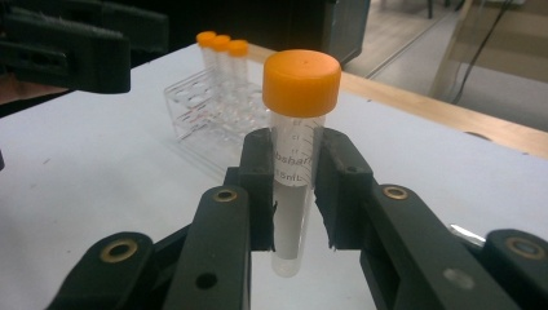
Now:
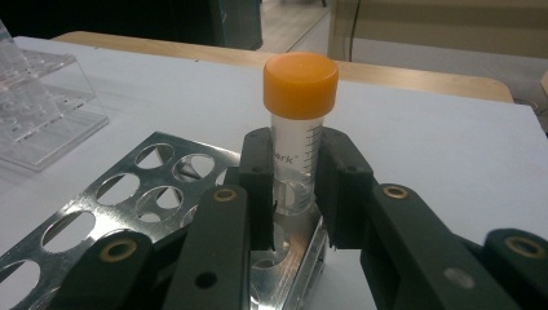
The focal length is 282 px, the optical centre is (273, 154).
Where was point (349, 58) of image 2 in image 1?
[460, 88]
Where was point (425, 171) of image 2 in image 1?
out of view
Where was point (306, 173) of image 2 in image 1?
moved
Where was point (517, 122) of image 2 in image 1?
out of view
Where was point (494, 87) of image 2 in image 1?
out of view
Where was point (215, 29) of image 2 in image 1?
[324, 35]
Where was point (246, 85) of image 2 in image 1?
[428, 141]
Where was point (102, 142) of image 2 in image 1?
hidden
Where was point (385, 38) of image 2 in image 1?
[512, 71]
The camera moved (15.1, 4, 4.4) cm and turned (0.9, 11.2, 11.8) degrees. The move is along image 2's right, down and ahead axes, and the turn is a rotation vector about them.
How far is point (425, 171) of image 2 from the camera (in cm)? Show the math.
Match in image 1: out of view, so can't triangulate
Estimated depth ≈ 22.3 cm
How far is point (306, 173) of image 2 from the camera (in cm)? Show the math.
Match in image 1: it moved, so can't triangulate
Estimated depth ≈ 9.1 cm
